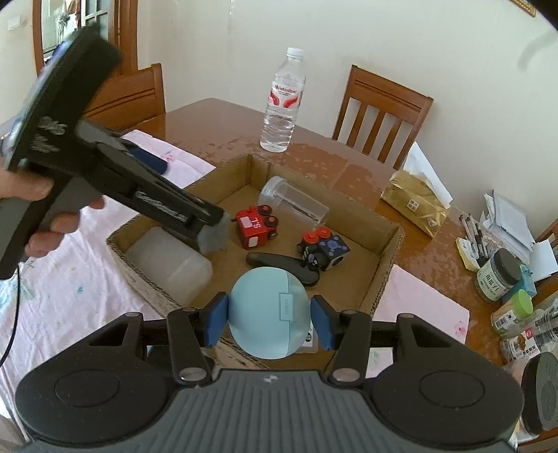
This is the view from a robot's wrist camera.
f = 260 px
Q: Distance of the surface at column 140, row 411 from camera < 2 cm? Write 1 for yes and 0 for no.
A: 0
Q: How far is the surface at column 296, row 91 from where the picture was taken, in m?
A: About 0.421 m from the camera.
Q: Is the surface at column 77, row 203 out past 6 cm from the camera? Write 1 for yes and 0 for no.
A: 1
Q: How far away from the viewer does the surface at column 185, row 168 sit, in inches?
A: Depth: 17.2 in.
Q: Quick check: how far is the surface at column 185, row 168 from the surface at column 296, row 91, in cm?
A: Best guess: 24.8 cm.
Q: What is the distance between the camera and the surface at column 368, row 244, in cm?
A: Close to 35.4 cm.
